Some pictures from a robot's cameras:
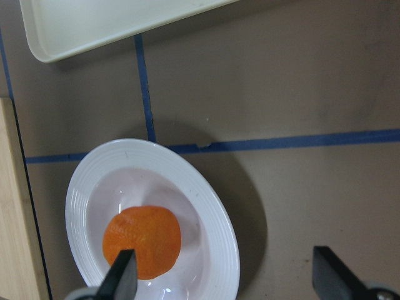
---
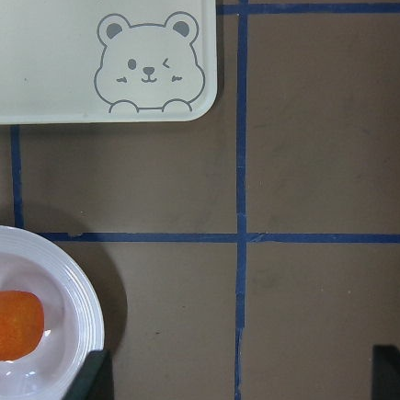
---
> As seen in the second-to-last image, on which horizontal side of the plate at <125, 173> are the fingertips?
right
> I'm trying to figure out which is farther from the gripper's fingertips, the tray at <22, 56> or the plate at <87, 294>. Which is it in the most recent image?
the tray
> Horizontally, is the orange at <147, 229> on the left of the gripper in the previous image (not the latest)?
yes
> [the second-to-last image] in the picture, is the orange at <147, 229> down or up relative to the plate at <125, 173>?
down
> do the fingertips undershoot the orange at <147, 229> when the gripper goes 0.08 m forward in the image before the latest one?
yes
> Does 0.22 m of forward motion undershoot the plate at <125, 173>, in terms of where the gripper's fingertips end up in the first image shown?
no
